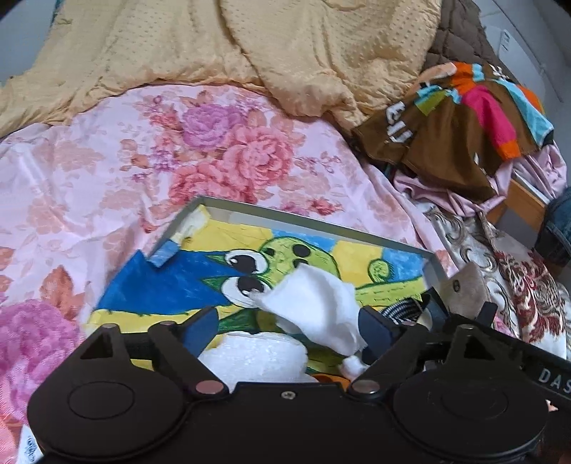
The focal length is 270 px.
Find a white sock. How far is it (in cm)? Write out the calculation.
Pixel: (314, 311)
Endpoints: (302, 333), (328, 272)
Span in the image = √((328 - 302)² + (333 - 272)²) = 66 px
Physical span ≈ 5.1 cm
Distance = focal length × physical span / span in the image = 270 × 5.1 / 66 = 20.9 cm
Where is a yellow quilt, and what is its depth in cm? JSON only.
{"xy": [214, 46], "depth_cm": 47.4}
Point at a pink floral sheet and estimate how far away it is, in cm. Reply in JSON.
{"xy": [107, 171], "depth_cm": 33.2}
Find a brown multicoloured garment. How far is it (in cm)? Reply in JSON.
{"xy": [450, 125], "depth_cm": 41.6}
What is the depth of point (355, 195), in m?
0.472
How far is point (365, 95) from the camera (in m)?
0.530
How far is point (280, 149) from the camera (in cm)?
48.6
